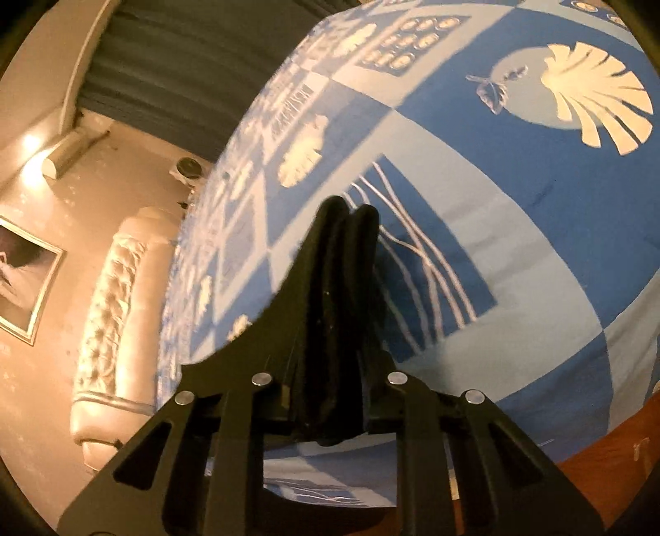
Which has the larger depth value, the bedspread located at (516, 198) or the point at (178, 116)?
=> point at (178, 116)
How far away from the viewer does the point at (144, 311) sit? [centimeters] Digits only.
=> 126.5
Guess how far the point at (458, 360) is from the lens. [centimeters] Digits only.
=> 10.7
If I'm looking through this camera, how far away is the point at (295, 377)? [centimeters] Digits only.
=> 8.5
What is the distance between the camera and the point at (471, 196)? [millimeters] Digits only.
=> 126
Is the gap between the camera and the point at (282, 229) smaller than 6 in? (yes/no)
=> No.
